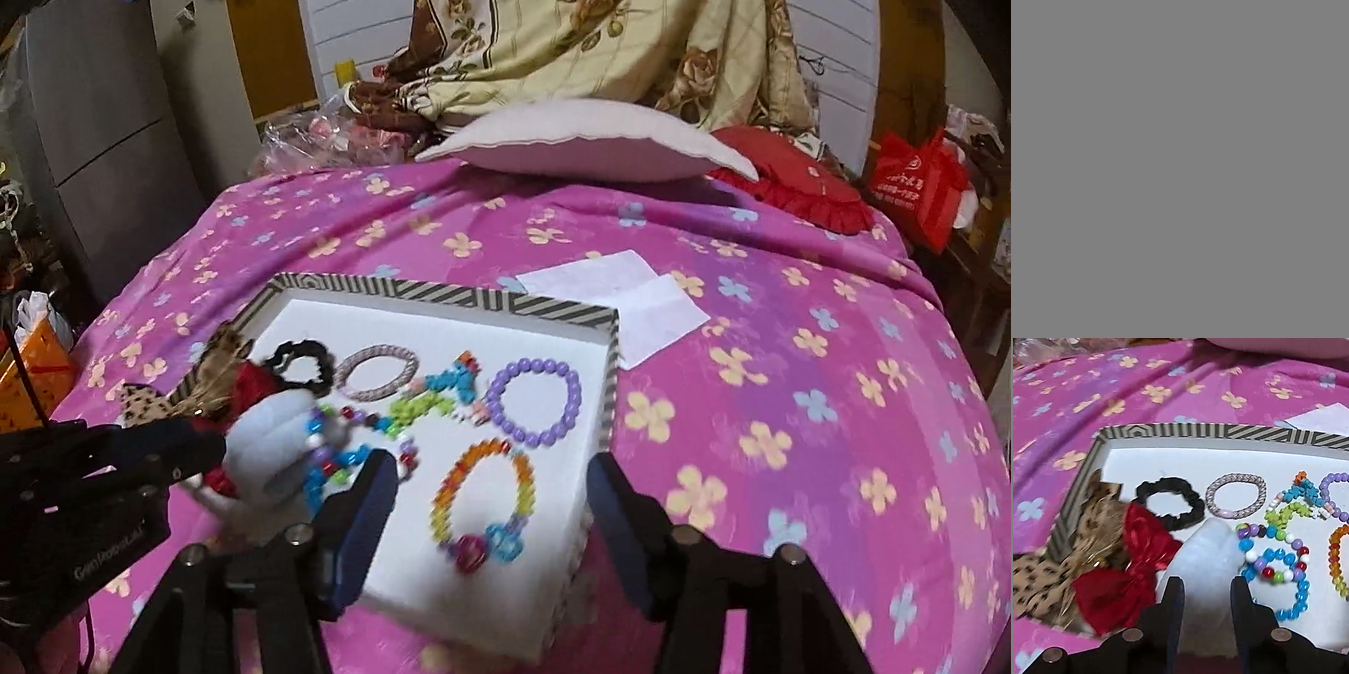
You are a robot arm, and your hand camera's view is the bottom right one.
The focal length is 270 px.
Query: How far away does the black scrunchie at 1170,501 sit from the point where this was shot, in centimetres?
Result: 26.7 cm
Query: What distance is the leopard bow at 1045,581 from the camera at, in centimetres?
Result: 17.3 cm
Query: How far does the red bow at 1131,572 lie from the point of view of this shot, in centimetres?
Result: 19.9 cm
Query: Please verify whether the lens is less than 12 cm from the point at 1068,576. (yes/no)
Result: No
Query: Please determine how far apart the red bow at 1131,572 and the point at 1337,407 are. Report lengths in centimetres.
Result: 39.9 cm
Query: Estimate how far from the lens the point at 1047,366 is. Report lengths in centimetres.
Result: 60.1 cm
